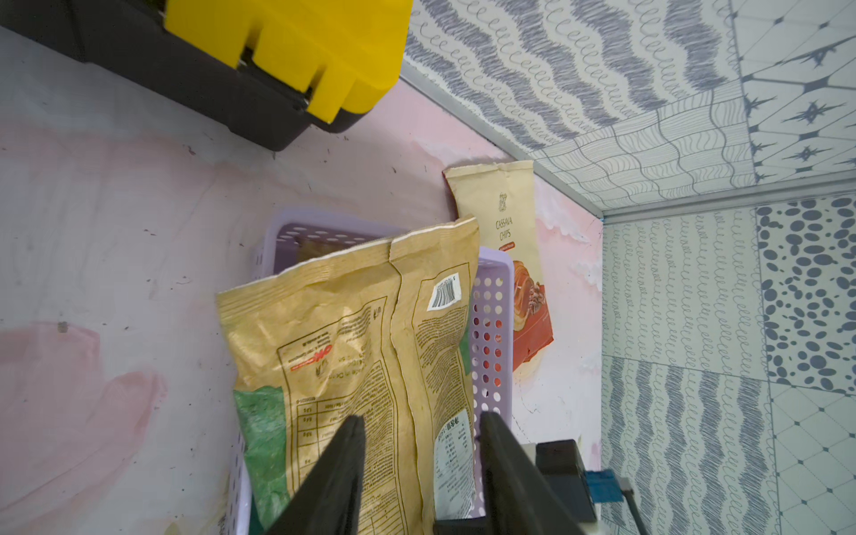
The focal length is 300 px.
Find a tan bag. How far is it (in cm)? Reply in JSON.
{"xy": [491, 188], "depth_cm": 42.8}
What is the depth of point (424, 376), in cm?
23.3
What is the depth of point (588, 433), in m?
0.642
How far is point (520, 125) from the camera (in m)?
0.486
